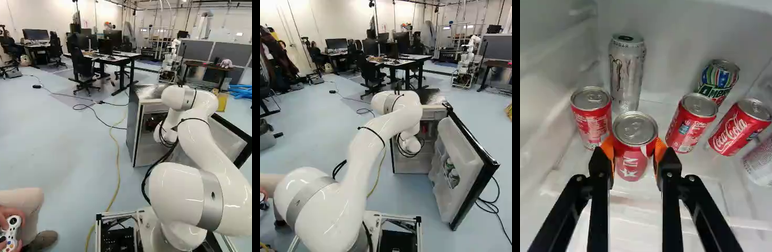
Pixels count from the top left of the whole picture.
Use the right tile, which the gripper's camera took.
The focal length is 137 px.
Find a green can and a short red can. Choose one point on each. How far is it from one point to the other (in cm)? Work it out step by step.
Green can: pixel (718, 81), depth: about 26.3 cm
Short red can: pixel (592, 120), depth: about 19.0 cm
Gap across the image: about 23.2 cm
Depth gap = 26.3 - 19.0 = 7.3 cm
Distance = sqrt(gap across the image^2 + depth gap^2) = sqrt(23.2^2 + 7.3^2) = 24.3 cm
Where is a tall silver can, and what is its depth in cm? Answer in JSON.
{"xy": [626, 71], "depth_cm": 23.7}
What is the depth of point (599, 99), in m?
0.196
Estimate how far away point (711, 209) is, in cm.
9.7
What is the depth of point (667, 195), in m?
0.108
